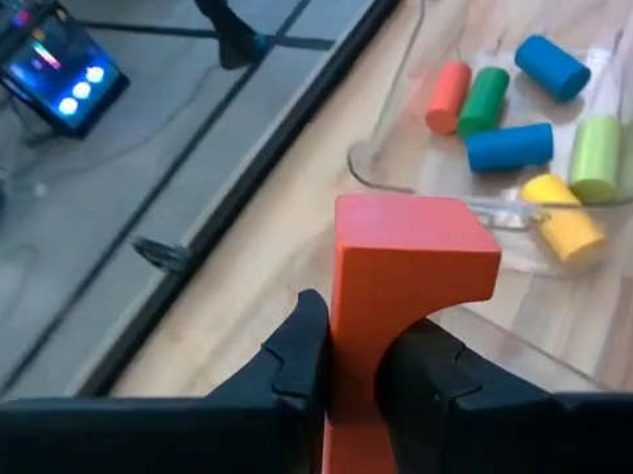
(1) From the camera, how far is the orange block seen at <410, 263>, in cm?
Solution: Depth: 7.8 cm.
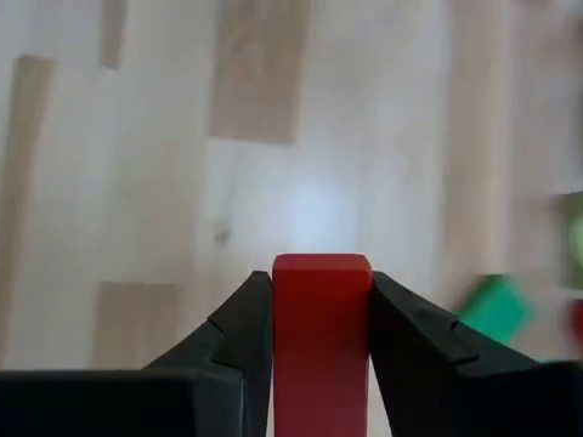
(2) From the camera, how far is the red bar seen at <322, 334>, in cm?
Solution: Depth: 9.6 cm.
